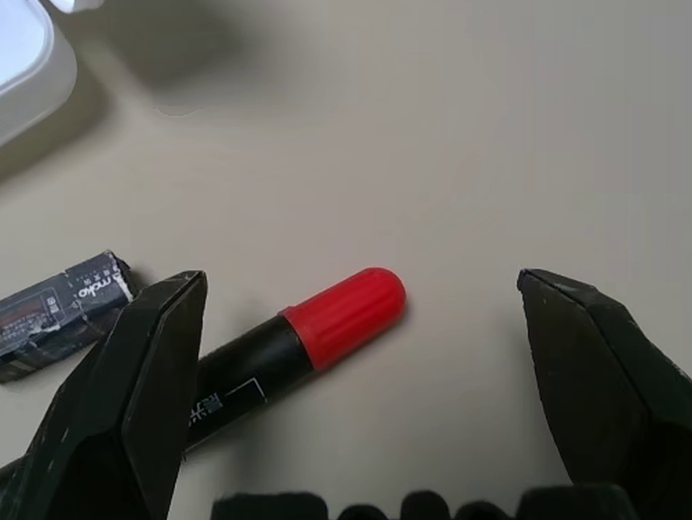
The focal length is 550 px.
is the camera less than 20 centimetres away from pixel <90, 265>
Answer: yes
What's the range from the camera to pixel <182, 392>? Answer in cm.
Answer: around 11.0 centimetres
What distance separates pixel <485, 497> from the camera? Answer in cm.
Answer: around 14.6 centimetres
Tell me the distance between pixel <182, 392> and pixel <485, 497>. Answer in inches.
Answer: around 3.4 inches
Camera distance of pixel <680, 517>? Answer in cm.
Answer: around 7.6 centimetres
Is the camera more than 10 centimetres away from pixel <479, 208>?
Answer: yes
